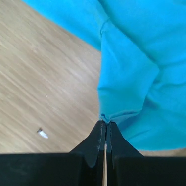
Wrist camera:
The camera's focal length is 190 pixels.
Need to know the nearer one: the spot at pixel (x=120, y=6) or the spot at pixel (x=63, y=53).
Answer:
the spot at pixel (x=120, y=6)
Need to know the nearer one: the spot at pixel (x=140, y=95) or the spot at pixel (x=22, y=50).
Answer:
the spot at pixel (x=140, y=95)
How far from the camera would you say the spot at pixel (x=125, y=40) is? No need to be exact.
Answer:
23 cm
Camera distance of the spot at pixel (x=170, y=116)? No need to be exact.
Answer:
24 cm
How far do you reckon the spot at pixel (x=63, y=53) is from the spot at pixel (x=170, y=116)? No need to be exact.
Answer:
16 cm
